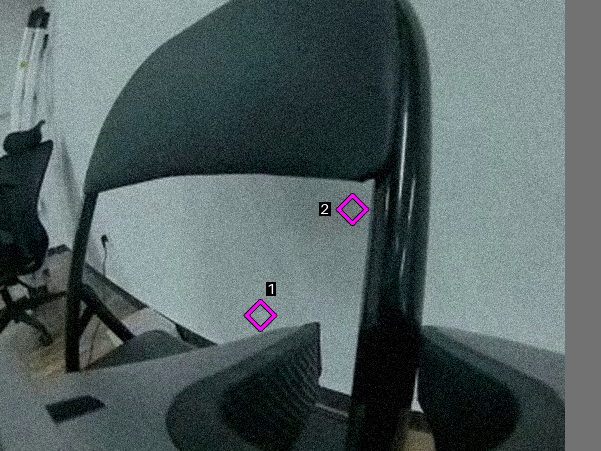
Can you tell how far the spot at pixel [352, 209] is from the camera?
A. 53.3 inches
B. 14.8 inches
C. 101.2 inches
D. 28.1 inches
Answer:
B
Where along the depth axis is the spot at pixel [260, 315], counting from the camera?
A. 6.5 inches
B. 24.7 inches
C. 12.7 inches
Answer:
B
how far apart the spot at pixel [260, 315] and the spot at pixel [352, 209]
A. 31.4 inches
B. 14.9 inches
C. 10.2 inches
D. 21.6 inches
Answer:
B
